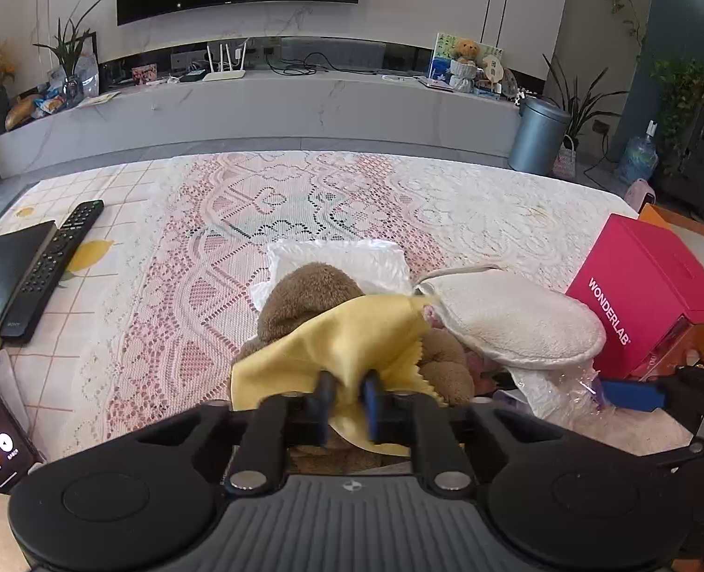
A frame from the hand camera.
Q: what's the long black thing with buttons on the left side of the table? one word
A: Remote
Q: Give me the range from the camera to the yellow cloth at <350, 339>. I need it in m. Digits only.
A: 0.140
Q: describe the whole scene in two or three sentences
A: A black gripper is over a living-room table covered with a lacy cloth, with a yellow cloth at its fingertips in front of a brown plush toy. A white padded item, some clear plastic and a dark pink WONDERLAB box are on the right, and a black remote is on the left. Behind the table is a long low white stand with a router, plants and small decorations, plus a bin near its right end.
Q: Which one is more distant from the lens: the brown plush toy at <304, 297> or the spot at pixel <245, 274>?
A: spot at pixel <245, 274>
